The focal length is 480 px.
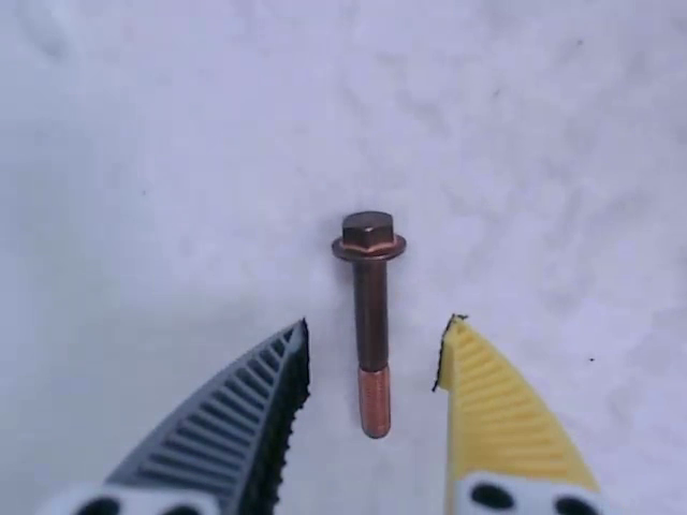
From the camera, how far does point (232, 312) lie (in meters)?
0.163

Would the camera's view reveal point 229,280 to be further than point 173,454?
Yes

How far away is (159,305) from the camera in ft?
0.546

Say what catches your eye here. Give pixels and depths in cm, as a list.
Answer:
- bolt (368, 323): 14.1 cm

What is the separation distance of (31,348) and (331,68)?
147 mm

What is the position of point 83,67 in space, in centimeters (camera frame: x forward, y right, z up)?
(14.8, -7.9, 5.9)

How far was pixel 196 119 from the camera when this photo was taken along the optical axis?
0.483 feet

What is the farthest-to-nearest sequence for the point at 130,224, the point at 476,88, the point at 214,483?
the point at 130,224 → the point at 476,88 → the point at 214,483

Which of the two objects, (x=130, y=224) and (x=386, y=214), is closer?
(x=386, y=214)

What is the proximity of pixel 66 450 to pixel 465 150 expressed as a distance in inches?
7.28

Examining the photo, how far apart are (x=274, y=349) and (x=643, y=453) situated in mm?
128

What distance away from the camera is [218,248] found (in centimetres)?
15.8

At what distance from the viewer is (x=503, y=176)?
0.139 meters

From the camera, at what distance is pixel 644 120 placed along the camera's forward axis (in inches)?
5.13

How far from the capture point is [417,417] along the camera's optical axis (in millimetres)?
165

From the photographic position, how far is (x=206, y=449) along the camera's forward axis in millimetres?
85

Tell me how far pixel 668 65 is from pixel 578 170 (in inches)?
1.32

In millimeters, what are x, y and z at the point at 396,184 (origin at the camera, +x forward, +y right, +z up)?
(144, 16, 23)
